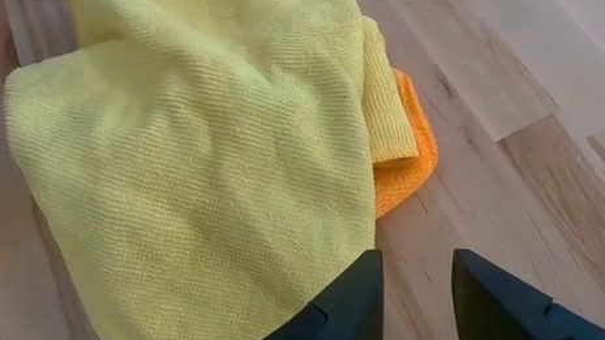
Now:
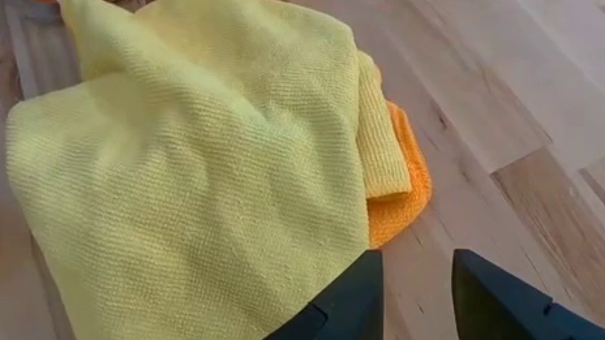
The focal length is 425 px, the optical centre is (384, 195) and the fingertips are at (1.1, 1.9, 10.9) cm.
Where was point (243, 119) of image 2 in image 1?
[246, 81]
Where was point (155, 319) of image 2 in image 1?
[161, 285]
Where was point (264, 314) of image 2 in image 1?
[270, 279]
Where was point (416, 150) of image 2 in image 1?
[422, 116]
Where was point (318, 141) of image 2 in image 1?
[323, 104]
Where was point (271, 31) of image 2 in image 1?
out of view
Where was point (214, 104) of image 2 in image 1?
[216, 67]
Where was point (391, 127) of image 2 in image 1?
[397, 92]
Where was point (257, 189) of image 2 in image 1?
[262, 153]
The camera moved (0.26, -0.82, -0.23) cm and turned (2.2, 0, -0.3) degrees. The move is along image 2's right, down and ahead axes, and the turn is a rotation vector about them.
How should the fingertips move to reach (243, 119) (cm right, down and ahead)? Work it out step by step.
In image 1: (246, 81)
Lens distortion: small
Corrected for the turn = (246, 81) rotated by (-2.2, 0, 0.3) degrees = (248, 98)
Shift in y = 98 - 119 = -21 px
Pixels from centre = 98 - 195 = -97 px
Depth = (focal length * move down - pixels from centre * move ahead) / shift = (425 * (-0.82) - (-97) * (-0.23)) / (-21) = (-348.5 - 22.31) / (-21) = -370.81 / (-21) = 17.7 cm
Right of the camera = (x - centre x) * depth / focal length = (243 - 384) * 17.7 / 425 = -5.9 cm
Down from the camera = (y - centre y) * depth / focal length = (119 - 195) * 17.7 / 425 = -3.2 cm
From the fingertips = (right, down, depth) - fingertips = (-5.9, -3.2, 17.7) - (1.1, 1.9, 10.9) = (-7.0, -5.1, 6.8) cm
Between the fingers? no
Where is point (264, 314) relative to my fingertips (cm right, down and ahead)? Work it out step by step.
In image 1: (270, 279)
Lens distortion: small
Corrected for the turn = (270, 279) rotated by (-2.2, 0, 0.3) degrees = (269, 295)
Shift in y = 295 - 314 = -19 px
Pixels from centre = 295 - 195 = 100 px
Depth = (focal length * move down - pixels from centre * move ahead) / shift = (425 * (-0.82) - 100 * (-0.23)) / (-19) = (-348.5 - (-23)) / (-19) = -325.5 / (-19) = 17.1 cm
Right of the camera = (x - centre x) * depth / focal length = (264 - 384) * 17.1 / 425 = -4.8 cm
Down from the camera = (y - centre y) * depth / focal length = (314 - 195) * 17.1 / 425 = 4.8 cm
From the fingertips = (right, down, depth) - fingertips = (-4.8, 4.8, 17.1) - (1.1, 1.9, 10.9) = (-5.9, 2.9, 6.2) cm
Between the fingers? no
